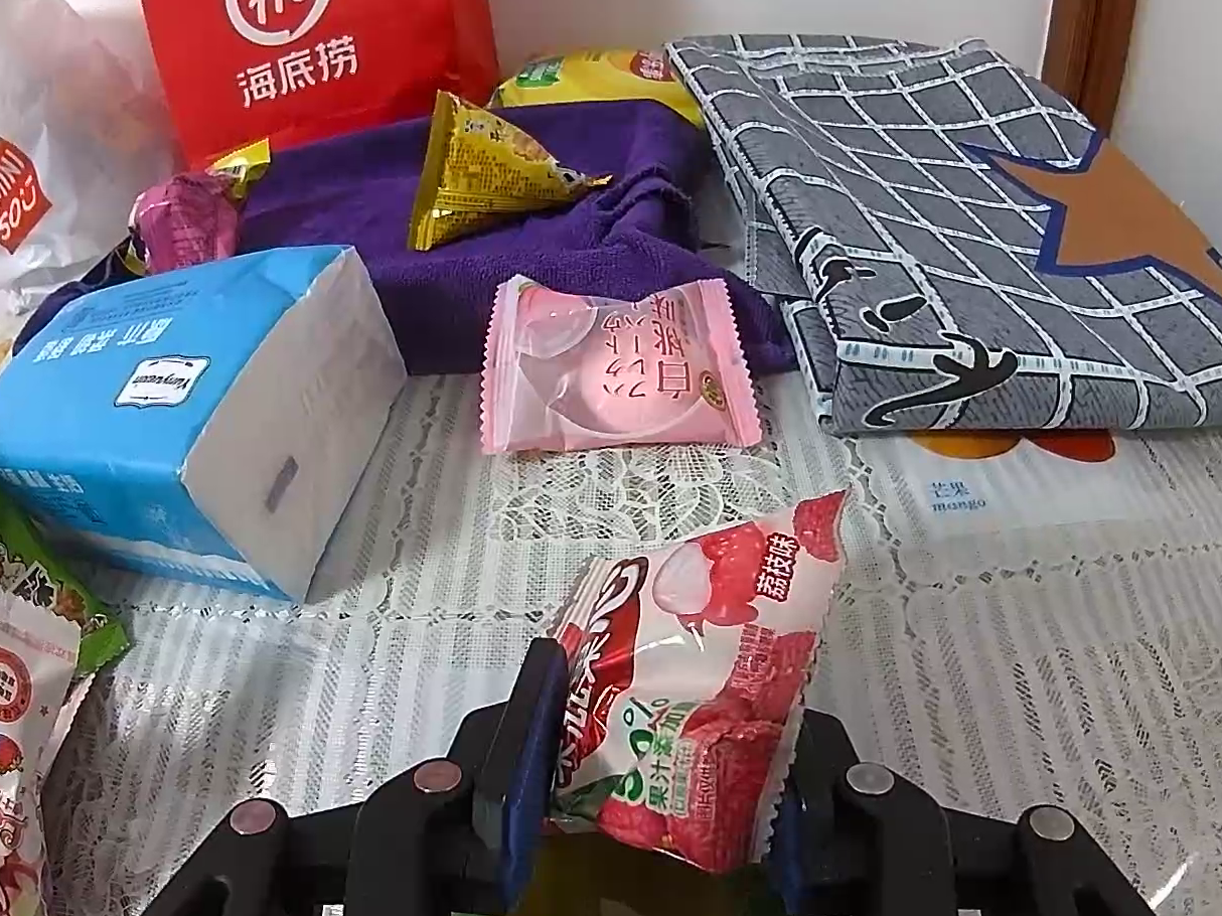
If an editor dragged the two together until they overlapped, respecting occlusion by depth, which of the red-and-white lychee snack packet at (690, 643) or the orange star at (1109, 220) would get covered? Format: JSON -> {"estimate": "the orange star"}
If a depth map placed the red-and-white lychee snack packet at (690, 643) at the distance where the orange star really is, would the mapped distance for the red-and-white lychee snack packet at (690, 643) be too low or too high? Format: JSON -> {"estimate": "too high"}
If we want the orange star and the red-and-white lychee snack packet at (690, 643) less likely to touch, which way should the orange star be nudged sideways in the picture, left or right? Format: JSON -> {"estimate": "right"}
To approach the pink lychee packet at (578, 370) from the side facing the orange star, do I come in from the left or right, in the camera view? Format: JSON -> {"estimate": "right"}
With a dark bar growing down from the image's top, would the orange star stay uncovered longer than the red-and-white lychee snack packet at (690, 643)? Format: JSON -> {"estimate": "no"}
